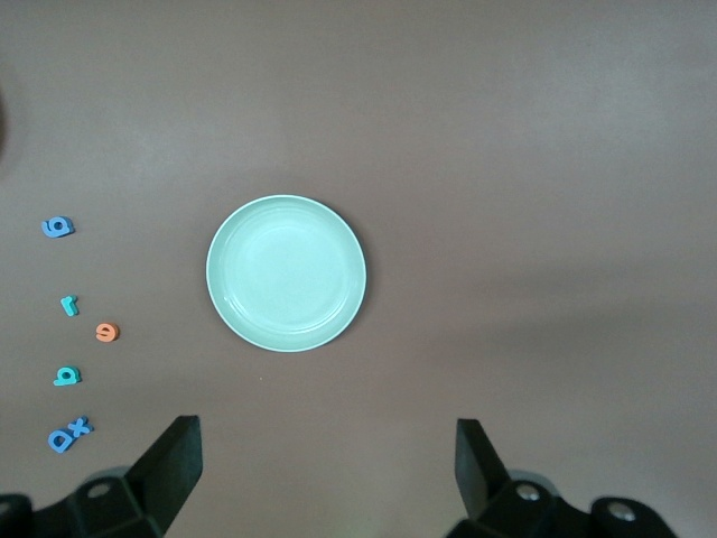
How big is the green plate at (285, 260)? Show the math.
Physical span ≈ 19.8 cm
Edge pixels: (206, 273), (365, 273)
Span in the image = 365 − 206 = 159 px
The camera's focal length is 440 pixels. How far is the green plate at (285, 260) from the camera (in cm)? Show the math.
Distance from the camera = focal length × physical span / span in the image = 440 × 19.8 / 159 = 54.8 cm
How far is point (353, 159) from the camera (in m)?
0.54
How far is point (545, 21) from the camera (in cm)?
50.8
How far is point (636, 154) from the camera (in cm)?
53.4
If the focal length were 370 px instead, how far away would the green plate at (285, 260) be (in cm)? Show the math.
Distance from the camera = focal length × physical span / span in the image = 370 × 19.8 / 159 = 46.1 cm
